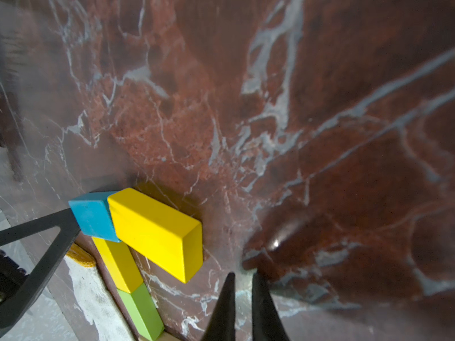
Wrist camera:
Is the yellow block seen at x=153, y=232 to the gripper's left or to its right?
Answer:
Left.
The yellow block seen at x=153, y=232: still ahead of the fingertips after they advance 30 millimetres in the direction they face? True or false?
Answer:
False.
